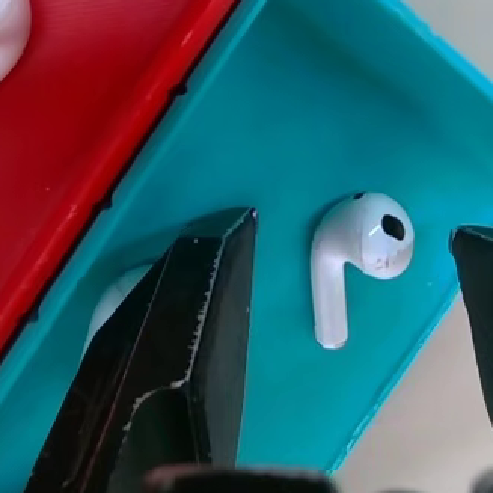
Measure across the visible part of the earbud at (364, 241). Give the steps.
Real size ≈ 2.6 cm
Edge pixels: (312, 305), (397, 203)
Size in pixels = sqrt((397 - 312)^2 + (305 - 203)^2) = 133 px
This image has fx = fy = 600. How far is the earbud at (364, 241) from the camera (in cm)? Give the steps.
Distance = focal length * real size / size in pixels = 600 * 2.6 / 133 = 11.7 cm
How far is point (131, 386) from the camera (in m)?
0.06
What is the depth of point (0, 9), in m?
0.08
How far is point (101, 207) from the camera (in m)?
0.08
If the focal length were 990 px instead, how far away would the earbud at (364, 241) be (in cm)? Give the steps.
Distance = focal length * real size / size in pixels = 990 * 2.6 / 133 = 19.4 cm
